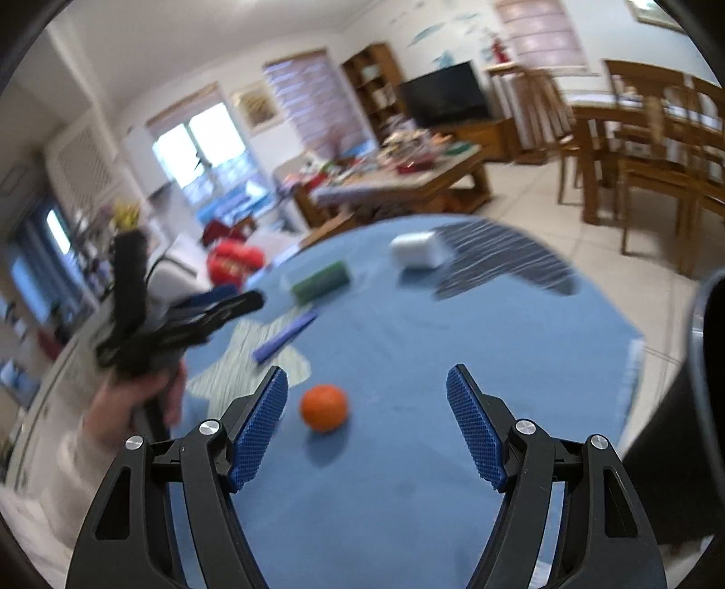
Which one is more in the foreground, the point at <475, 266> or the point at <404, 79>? The point at <475, 266>.
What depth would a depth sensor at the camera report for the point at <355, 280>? 0.382 m.
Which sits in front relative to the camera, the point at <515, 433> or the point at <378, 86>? The point at <515, 433>.
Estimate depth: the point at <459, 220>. 0.383 m.
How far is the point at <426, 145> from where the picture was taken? 1.733 m.
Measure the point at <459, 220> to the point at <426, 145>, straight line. 1.710 m.
